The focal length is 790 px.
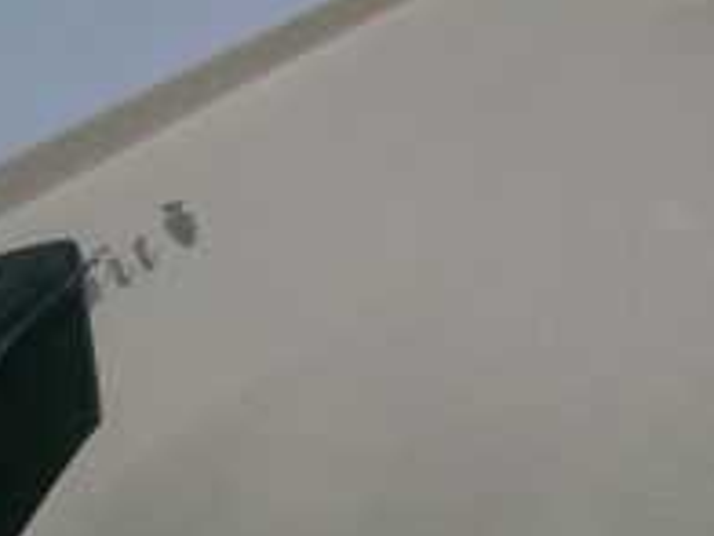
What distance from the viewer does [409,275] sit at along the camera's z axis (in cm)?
23.6

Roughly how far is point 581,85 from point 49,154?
19.8cm

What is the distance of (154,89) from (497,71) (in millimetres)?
134

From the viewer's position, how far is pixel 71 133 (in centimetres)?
28.0

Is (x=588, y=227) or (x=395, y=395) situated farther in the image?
(x=588, y=227)

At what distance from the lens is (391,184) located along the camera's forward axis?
26.7 cm

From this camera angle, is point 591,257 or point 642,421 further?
point 591,257

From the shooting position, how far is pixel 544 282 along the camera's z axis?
9.04 inches

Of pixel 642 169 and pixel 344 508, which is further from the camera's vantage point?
pixel 642 169

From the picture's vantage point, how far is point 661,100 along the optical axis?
0.292m

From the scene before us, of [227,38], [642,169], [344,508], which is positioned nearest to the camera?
[344,508]

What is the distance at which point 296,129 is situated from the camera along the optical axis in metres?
0.294

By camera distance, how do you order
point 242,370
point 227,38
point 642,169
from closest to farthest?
1. point 242,370
2. point 642,169
3. point 227,38

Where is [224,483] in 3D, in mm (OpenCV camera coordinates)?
(-31, 51, 191)

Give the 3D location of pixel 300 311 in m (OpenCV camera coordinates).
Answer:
(-0.016, 0.012, 0.229)

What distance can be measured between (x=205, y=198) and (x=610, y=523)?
16.3 centimetres

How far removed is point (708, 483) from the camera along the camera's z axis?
7.07 inches

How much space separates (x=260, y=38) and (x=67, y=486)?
0.659 ft

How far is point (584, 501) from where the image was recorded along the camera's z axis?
180 millimetres

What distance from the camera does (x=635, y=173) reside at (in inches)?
10.29

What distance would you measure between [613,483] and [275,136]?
17.2cm

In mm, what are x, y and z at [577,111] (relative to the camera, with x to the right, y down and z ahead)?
(83, -59, 290)

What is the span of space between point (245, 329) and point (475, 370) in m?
0.065
